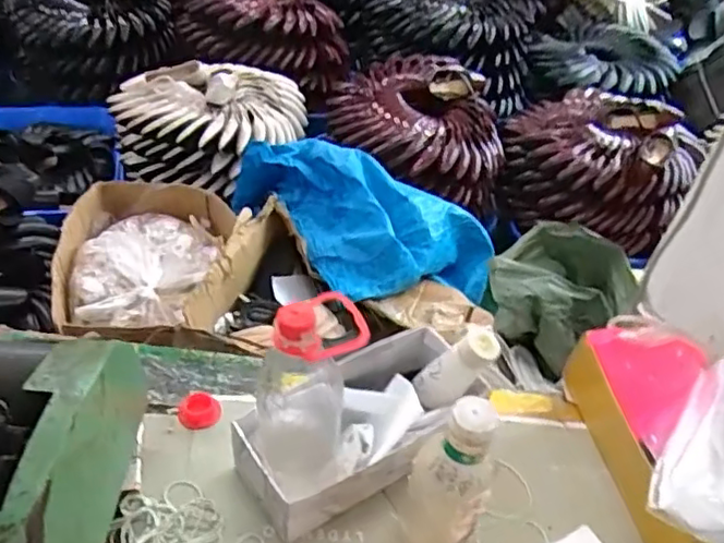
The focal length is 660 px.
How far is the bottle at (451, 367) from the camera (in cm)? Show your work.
Edge pixels: (420, 402), (496, 335)
Real span ≈ 11.4 cm
Apparent span = √((496 - 420)² + (402 - 335)²) = 101 px
Distance from the camera = focal length × real span / apparent span = 660 × 11.4 / 101 = 74.5 cm
